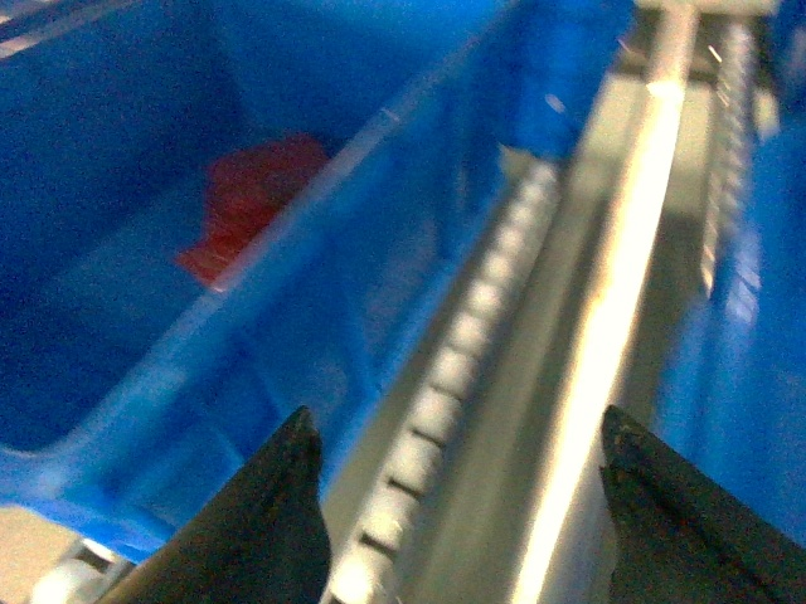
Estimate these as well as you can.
The horizontal offset in the image from the tool tip to the blue box @ (164, 251) is 231 mm to the left.
Right now, the roller track @ (442, 404) is 251 mm from the gripper tips.
Depth-wise, along the approach, the blue box @ (164, 251) lies in front of the fingers by 347 mm.
